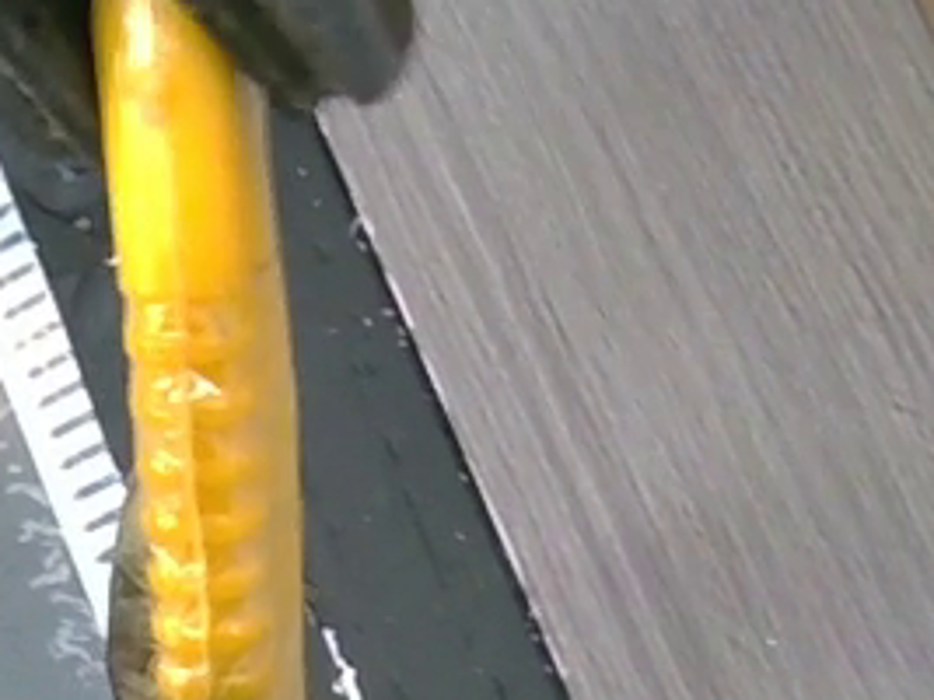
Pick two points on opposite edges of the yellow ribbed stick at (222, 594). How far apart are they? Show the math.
Real size ≈ 1.0 cm
Opposite edges: (151, 598), (301, 590)
Size in the image = sqrt((301 - 151)^2 + (598 - 590)^2) = 150 px
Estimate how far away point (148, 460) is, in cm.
8.8
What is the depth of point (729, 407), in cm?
38.8
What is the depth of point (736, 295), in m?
0.388
